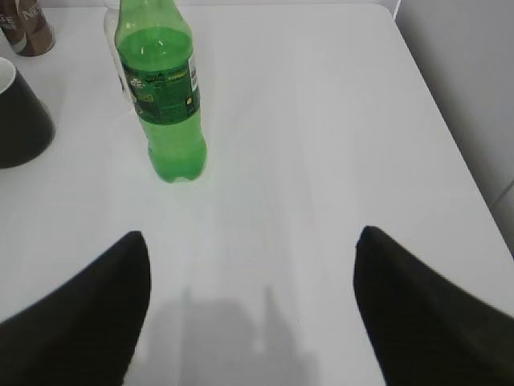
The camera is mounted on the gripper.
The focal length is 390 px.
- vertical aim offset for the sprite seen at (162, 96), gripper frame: 0.005 m up.
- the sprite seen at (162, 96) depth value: 0.302 m.
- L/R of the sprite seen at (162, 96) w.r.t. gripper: Left.
